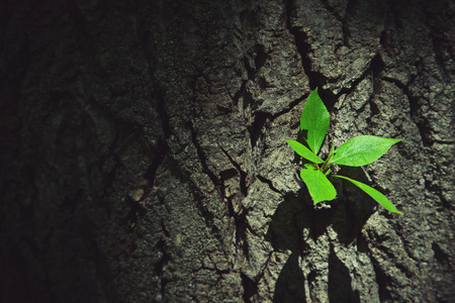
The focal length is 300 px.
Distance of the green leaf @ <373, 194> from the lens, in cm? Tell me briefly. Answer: The green leaf @ <373, 194> lies at roughly 21.5 cm from the camera.
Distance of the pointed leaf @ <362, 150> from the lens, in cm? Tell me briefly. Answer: The pointed leaf @ <362, 150> lies at roughly 22.4 cm from the camera.
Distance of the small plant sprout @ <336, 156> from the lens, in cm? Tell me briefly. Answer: The small plant sprout @ <336, 156> lies at roughly 22.9 cm from the camera.
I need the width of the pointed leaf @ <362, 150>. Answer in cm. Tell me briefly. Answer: For the pointed leaf @ <362, 150>, the width is 2.1 cm.
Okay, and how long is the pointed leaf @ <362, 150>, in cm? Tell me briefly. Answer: Taking its longest dimension, the pointed leaf @ <362, 150> measures about 5.4 cm.
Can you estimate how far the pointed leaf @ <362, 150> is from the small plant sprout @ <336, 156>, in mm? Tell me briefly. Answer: The 3D distance between the small plant sprout @ <336, 156> and the pointed leaf @ <362, 150> comes to 19 mm.
